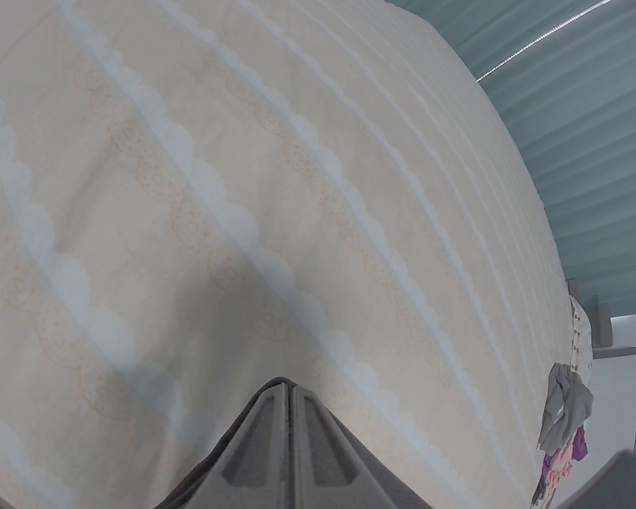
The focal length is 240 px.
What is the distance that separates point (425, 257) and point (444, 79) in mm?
488

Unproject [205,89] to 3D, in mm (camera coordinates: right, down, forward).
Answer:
(-66, -103, 123)

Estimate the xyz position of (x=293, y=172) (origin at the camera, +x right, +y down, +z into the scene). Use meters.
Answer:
(-0.014, -0.050, 0.143)

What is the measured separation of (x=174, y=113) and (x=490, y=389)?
383mm

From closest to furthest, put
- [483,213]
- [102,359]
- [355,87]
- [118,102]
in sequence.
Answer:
1. [102,359]
2. [118,102]
3. [355,87]
4. [483,213]

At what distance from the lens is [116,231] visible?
84mm

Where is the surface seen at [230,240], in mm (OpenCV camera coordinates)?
(-42, -7, 114)

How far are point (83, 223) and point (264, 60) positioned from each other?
172 mm

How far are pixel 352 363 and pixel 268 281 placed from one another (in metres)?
0.070

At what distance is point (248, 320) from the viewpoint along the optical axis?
0.109 m

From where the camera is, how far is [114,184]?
0.283 feet

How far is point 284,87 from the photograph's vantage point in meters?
0.160

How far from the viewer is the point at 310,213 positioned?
143 millimetres

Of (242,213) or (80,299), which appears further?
(242,213)

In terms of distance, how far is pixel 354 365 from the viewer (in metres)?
0.136

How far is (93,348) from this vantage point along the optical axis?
6.9cm

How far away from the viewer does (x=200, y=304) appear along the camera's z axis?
99mm

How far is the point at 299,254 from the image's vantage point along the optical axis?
133 mm

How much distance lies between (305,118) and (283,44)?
0.096m

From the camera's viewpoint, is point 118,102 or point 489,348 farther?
point 489,348

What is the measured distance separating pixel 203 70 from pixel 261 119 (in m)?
0.055

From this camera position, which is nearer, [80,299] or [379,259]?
[80,299]

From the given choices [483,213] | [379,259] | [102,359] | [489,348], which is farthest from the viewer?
[483,213]
